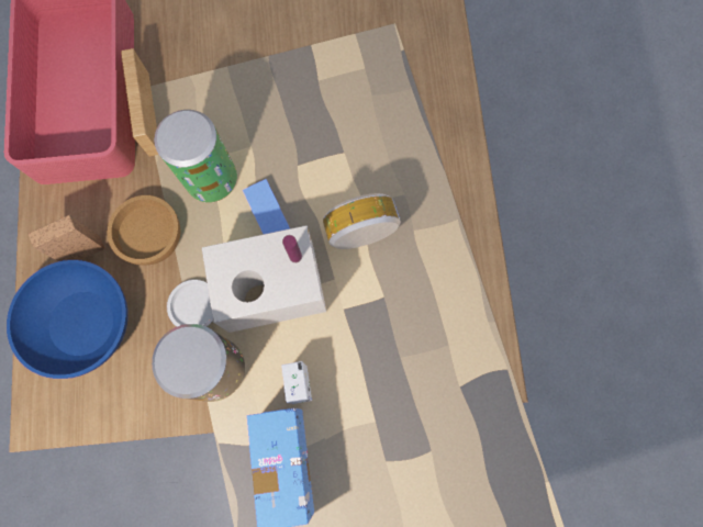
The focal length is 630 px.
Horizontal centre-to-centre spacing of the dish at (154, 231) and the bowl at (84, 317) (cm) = 13
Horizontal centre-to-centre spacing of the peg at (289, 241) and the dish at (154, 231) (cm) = 20
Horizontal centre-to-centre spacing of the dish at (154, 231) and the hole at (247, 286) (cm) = 16
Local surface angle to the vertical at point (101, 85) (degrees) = 90
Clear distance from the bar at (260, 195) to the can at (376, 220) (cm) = 4
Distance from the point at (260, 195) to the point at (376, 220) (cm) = 16
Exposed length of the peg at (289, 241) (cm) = 6
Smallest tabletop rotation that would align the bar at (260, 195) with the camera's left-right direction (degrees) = 64
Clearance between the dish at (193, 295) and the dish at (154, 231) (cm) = 4
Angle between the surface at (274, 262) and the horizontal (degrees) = 0
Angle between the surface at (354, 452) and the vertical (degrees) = 90
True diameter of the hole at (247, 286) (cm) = 4
